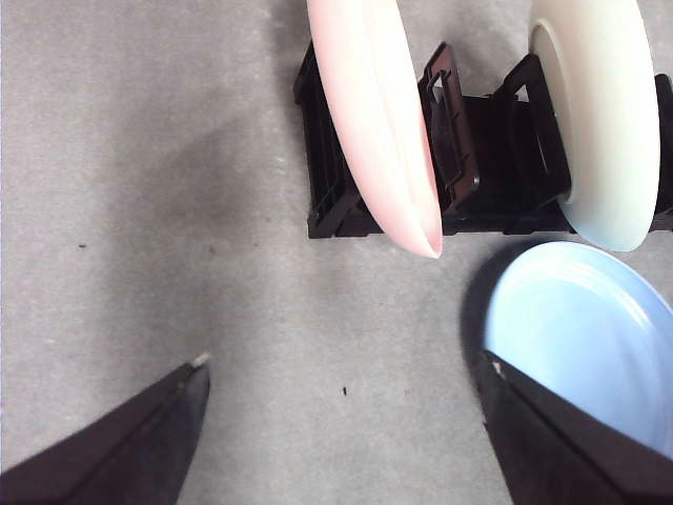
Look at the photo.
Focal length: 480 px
> checking depth order, the blue plate at (578, 327) or pixel (99, 84) nearer the camera?
pixel (99, 84)
> Now find how far the blue plate at (578, 327) is from pixel (509, 293). Measure in centimetres. Number only.
6.7
> Which is nearer to us in this shot, pixel (314, 58) or pixel (487, 286)?
pixel (314, 58)
> Depth to pixel (509, 293), please. Measure in centimetres. Number only.
36.0
> From this vantage point, how far off is pixel (282, 88) in centimetres? Number only.
35.8
> Quick one: depth of pixel (455, 136) in centimetres? Number only.
31.6
> What distance separates pixel (537, 107) from the camera in centimetres? Number only.
33.3
